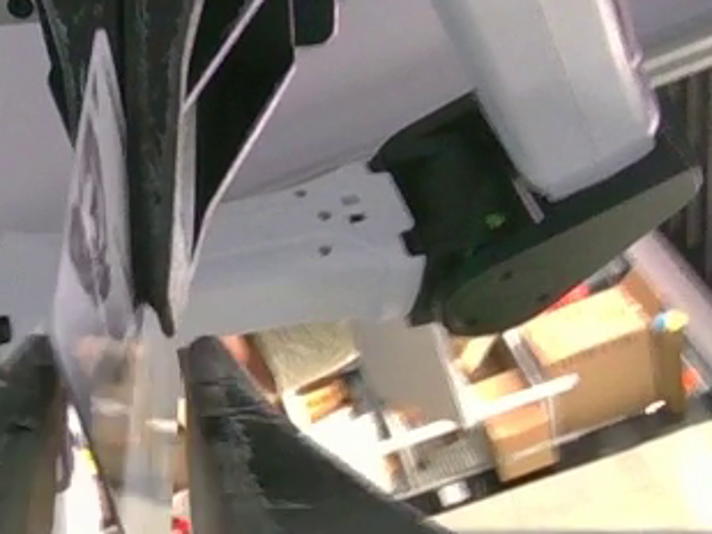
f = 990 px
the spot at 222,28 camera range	17.3 centimeters.
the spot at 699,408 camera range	451.3 centimeters.
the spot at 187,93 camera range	16.2 centimeters.
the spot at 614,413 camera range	451.5 centimeters.
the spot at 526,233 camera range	45.5 centimeters.
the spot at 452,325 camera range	47.2 centimeters.
